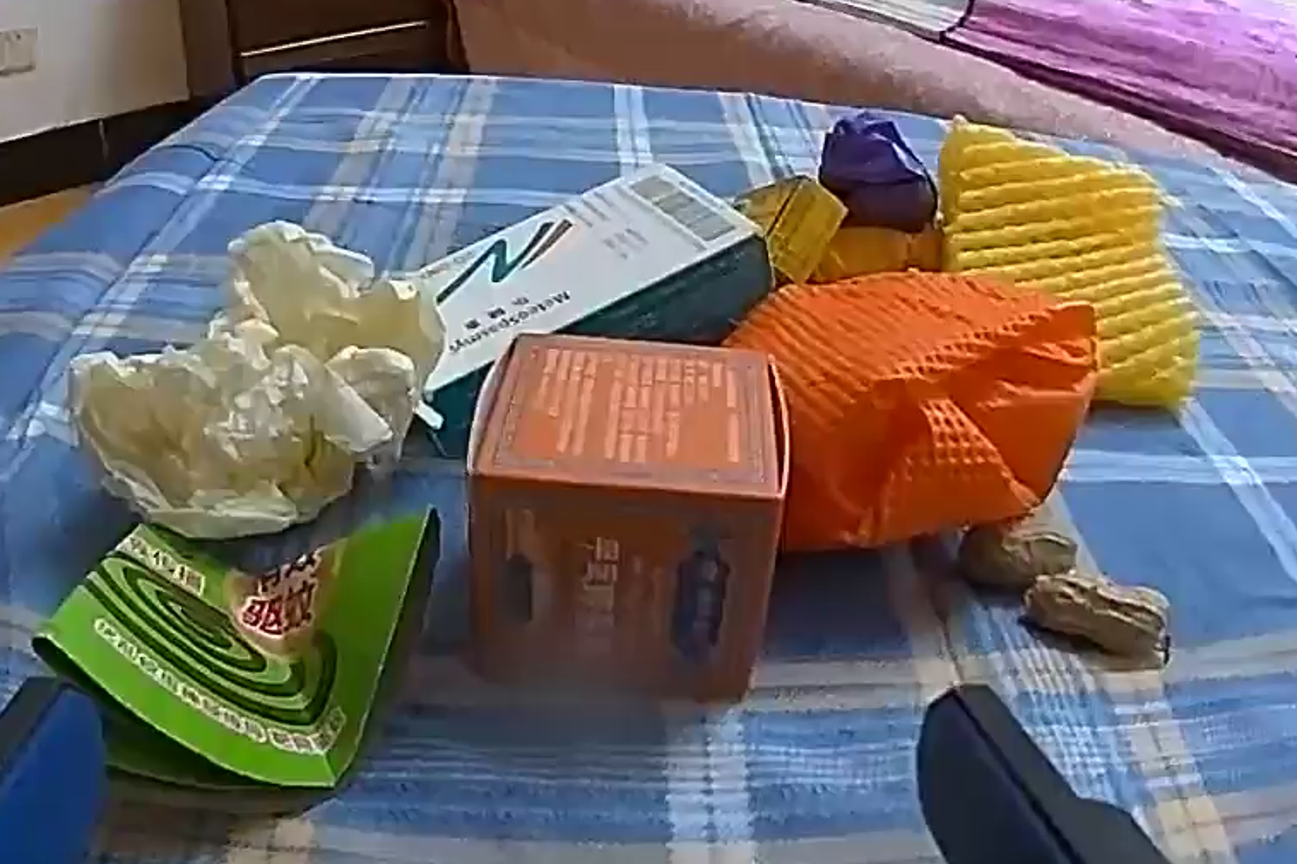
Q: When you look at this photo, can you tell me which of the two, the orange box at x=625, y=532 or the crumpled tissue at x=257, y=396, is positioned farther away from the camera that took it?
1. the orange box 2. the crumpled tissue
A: 2.
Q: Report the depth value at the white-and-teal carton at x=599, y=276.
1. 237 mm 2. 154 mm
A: 1.
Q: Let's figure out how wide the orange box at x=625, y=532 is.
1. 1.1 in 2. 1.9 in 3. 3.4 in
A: 2.
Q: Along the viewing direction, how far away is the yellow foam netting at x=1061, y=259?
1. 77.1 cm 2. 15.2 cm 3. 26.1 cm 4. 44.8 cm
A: 3.
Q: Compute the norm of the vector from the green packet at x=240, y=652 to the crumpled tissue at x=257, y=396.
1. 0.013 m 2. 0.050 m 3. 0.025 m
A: 2.
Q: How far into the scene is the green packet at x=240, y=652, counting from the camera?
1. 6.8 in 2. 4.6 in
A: 1.
